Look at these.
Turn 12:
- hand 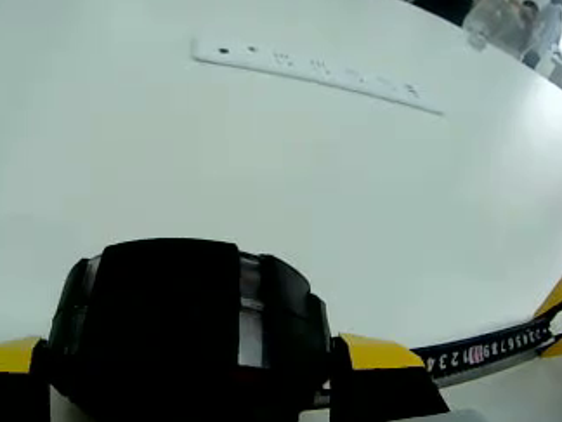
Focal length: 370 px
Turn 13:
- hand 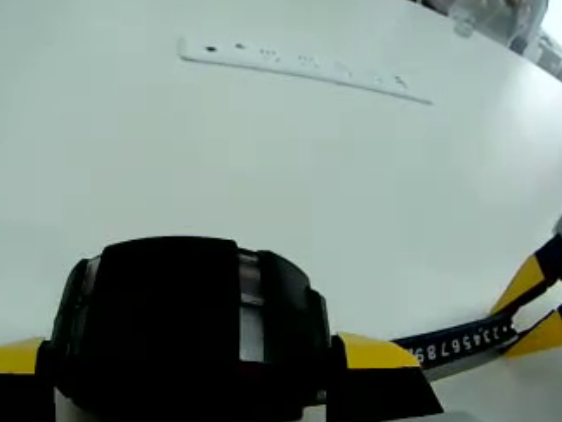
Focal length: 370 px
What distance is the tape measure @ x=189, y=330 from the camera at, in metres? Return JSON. {"estimate_m": 0.073}
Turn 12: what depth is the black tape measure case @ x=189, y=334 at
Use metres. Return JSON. {"estimate_m": 0.072}
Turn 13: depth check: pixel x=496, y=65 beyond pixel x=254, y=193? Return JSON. {"estimate": true}
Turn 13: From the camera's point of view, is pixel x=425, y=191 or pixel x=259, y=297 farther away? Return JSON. {"estimate": "pixel x=425, y=191"}
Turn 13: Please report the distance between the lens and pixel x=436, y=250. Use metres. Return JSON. {"estimate_m": 0.244}
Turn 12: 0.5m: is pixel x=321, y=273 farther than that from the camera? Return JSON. {"estimate": false}
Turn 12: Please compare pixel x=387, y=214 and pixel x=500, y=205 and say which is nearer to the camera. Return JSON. {"estimate": "pixel x=387, y=214"}
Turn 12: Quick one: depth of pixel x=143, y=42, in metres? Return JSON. {"estimate_m": 0.302}
